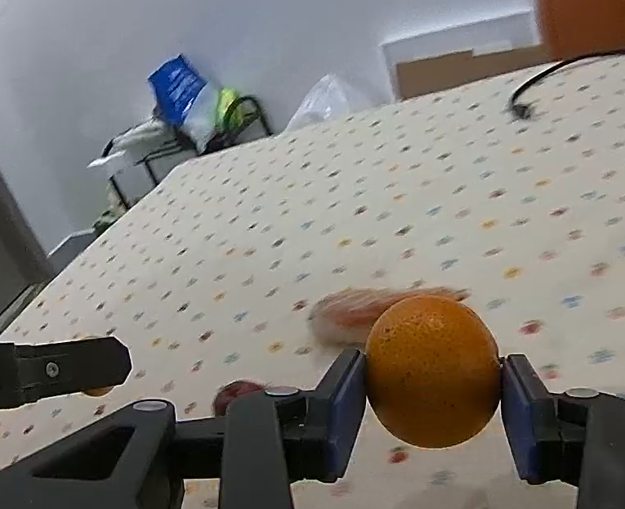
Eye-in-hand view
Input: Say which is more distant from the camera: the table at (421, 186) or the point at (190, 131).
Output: the point at (190, 131)
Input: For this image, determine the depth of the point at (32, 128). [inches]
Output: 102in
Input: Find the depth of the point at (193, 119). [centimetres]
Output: 193cm
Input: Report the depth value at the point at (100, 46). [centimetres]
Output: 218cm
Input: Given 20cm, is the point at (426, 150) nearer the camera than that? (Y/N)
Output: N
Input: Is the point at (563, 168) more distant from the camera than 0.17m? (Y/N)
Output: Y
